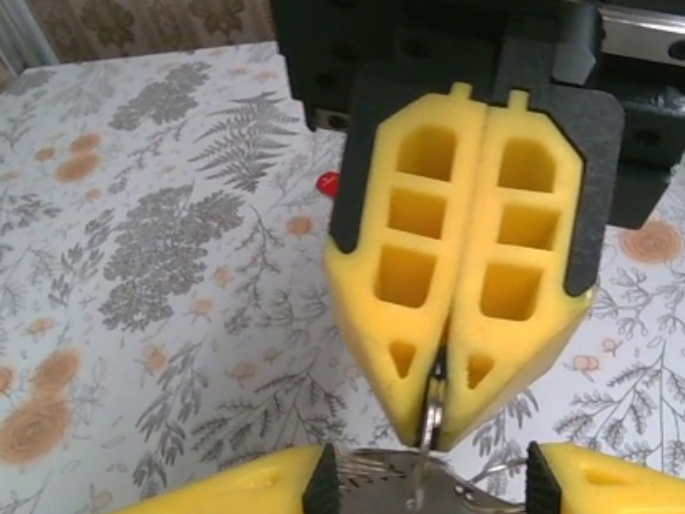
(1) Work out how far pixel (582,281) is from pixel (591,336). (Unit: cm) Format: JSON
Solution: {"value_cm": 27.2}
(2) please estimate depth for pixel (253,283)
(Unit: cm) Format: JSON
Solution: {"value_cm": 45.9}
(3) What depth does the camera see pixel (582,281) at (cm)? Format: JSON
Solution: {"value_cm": 11.3}
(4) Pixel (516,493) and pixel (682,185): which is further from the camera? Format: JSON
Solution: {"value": "pixel (682,185)"}
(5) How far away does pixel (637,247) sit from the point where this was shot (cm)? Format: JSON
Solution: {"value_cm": 40.0}
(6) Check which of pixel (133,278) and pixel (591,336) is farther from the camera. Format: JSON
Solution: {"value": "pixel (133,278)"}
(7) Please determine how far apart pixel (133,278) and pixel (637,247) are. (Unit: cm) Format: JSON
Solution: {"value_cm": 35.3}
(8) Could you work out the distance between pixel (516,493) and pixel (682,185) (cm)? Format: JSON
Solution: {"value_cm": 25.5}
